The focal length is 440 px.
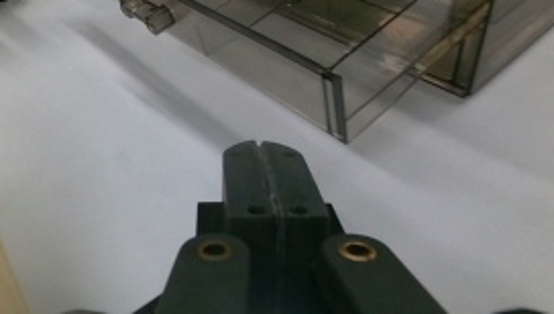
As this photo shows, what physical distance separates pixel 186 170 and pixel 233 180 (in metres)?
0.11

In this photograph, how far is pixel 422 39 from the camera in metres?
0.16

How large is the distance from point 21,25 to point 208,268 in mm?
322

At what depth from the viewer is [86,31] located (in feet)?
0.94

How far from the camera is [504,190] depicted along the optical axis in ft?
0.56

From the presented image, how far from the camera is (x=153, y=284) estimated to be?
0.523ft

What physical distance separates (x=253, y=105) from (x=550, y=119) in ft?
0.40

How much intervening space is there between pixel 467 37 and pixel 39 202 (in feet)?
0.64

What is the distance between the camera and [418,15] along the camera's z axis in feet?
0.49

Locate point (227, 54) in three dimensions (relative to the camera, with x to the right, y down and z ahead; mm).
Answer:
(-21, -42, 178)

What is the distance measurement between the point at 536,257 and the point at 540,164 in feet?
0.13

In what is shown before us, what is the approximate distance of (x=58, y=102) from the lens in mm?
238

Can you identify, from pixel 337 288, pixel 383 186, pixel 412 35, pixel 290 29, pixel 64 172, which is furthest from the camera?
pixel 290 29

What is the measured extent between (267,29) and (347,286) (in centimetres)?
21.5

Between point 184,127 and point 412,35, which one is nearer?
point 412,35

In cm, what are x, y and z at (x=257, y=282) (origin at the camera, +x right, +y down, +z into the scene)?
(-0.4, 2.2, 7.8)

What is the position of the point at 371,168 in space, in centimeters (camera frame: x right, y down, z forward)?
(3.7, 0.4, 18.3)

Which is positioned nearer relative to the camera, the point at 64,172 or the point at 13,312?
the point at 13,312

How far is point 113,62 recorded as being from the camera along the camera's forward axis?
257 millimetres

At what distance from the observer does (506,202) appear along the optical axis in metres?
0.17

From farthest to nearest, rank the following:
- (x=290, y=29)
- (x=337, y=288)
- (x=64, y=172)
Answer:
(x=290, y=29) > (x=64, y=172) > (x=337, y=288)

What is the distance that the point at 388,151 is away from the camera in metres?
0.19

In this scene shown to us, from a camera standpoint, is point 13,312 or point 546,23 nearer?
point 13,312
